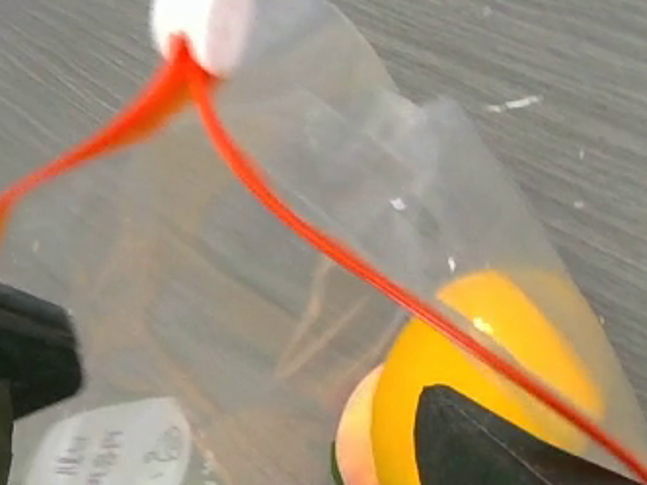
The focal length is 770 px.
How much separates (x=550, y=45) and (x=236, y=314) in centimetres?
20.3

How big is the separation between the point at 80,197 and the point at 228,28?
0.367m

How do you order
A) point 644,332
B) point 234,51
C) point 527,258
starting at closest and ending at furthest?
point 234,51
point 644,332
point 527,258

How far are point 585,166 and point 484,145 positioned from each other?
0.155ft

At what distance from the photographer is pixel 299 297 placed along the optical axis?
15.50 inches

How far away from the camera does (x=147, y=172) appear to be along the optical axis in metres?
0.453

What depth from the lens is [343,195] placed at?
0.400m

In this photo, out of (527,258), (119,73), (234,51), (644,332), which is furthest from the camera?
(119,73)

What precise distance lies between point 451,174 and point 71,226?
23.0 centimetres

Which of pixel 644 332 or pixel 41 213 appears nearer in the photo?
pixel 644 332

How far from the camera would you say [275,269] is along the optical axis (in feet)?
1.324

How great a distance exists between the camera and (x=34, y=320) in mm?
149

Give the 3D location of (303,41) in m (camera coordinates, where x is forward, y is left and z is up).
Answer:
(0.446, 0.013, 0.113)

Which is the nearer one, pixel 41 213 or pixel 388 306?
pixel 388 306

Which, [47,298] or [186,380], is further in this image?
[47,298]

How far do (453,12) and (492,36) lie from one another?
27 mm

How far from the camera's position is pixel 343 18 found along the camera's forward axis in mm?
441

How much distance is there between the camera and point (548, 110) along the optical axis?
38.3 centimetres

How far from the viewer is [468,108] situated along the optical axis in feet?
1.303

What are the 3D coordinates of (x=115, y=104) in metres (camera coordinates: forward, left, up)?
(0.481, 0.132, 0.088)

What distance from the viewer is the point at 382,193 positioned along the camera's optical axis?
39.4 centimetres

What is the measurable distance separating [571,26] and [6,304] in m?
0.326

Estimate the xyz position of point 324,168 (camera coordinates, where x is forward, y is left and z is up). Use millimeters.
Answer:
(410, 0, 38)
